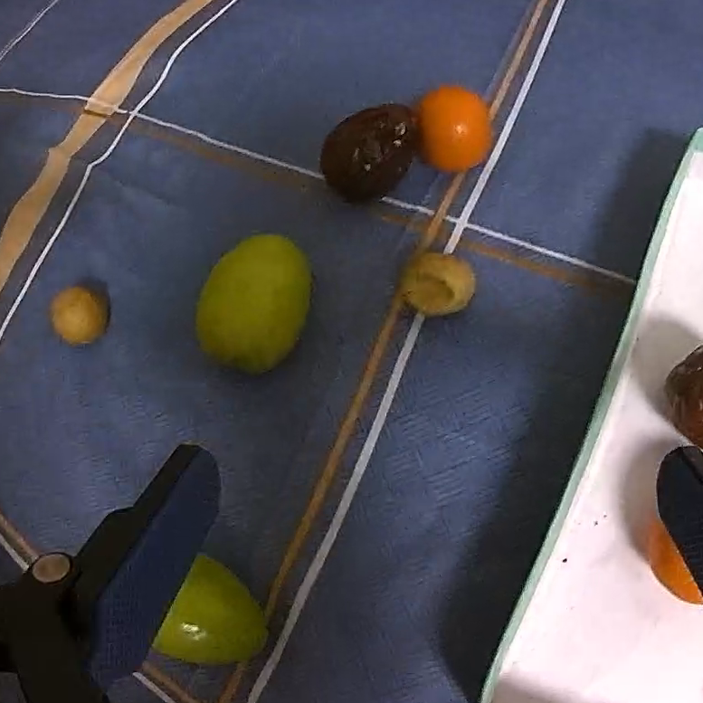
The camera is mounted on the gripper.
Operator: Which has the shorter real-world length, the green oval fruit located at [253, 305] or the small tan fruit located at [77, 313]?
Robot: The small tan fruit
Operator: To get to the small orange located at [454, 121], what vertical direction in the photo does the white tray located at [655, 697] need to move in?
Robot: Up
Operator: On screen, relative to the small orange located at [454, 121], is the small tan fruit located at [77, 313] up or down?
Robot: Down
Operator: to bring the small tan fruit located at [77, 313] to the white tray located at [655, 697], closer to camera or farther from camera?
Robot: Closer
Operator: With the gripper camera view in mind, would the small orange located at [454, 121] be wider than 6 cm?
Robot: No
